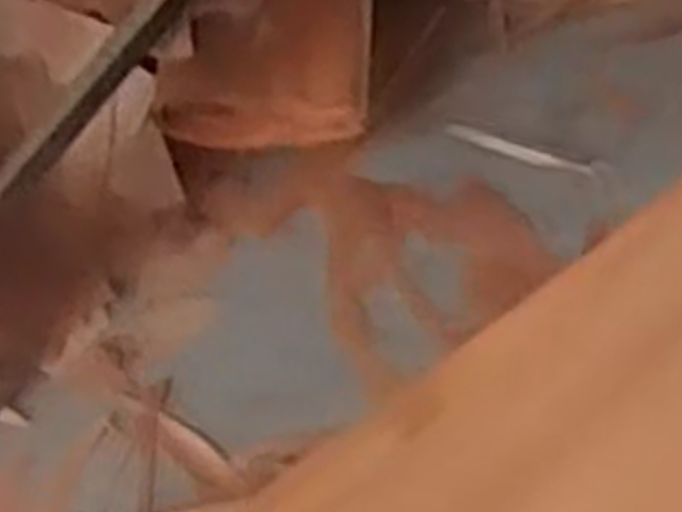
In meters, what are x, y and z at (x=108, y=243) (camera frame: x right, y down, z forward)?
(-0.276, -0.014, 1.838)

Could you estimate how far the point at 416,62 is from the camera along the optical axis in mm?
2046

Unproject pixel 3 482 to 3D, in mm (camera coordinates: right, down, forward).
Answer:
(-351, 235, 1592)

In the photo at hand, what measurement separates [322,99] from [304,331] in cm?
25.9

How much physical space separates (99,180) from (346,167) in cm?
30.8

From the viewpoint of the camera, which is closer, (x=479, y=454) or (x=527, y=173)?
(x=479, y=454)

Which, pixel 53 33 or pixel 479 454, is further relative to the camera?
pixel 53 33

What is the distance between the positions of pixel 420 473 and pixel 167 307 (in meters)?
0.916

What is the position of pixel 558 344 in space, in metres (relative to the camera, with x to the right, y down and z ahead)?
(0.123, 0.050, 0.870)

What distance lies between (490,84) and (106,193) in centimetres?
55.5

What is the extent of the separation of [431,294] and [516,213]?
0.199 metres

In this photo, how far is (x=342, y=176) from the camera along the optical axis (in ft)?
6.275

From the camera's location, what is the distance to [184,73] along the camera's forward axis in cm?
180.9

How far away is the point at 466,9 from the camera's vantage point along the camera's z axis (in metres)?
2.119

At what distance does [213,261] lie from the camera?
1.719 meters

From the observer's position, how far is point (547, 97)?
81.05 inches

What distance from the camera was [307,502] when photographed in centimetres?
80.7

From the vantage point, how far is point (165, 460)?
5.350 ft

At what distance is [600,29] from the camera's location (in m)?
2.137

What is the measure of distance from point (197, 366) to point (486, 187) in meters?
0.485
